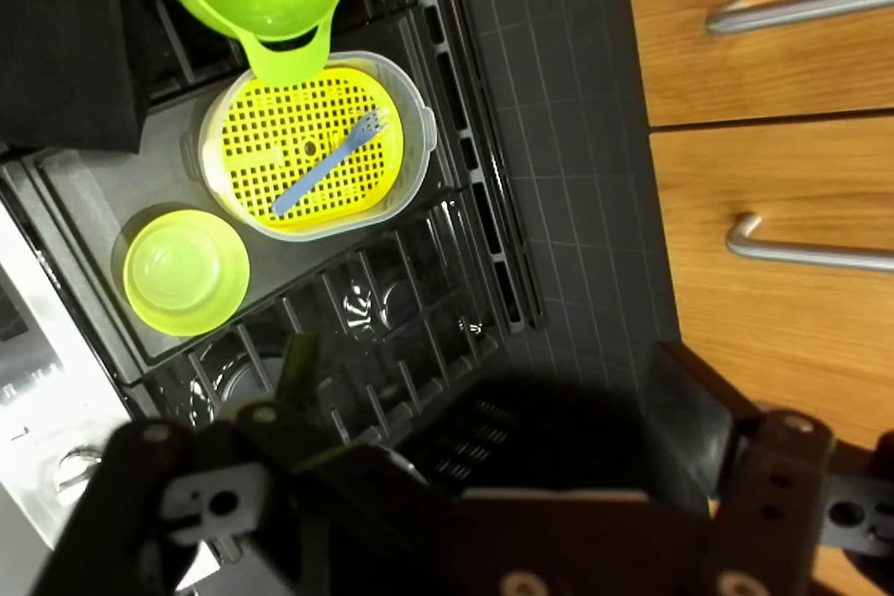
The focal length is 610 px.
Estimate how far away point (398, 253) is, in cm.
79.2
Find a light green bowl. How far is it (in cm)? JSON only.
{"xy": [185, 272], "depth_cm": 60.8}
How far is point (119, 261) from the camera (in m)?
0.582
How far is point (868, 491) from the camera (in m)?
0.111
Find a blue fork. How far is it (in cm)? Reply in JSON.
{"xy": [325, 170], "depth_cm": 65.7}
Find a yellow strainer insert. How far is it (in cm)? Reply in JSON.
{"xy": [252, 177], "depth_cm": 61.2}
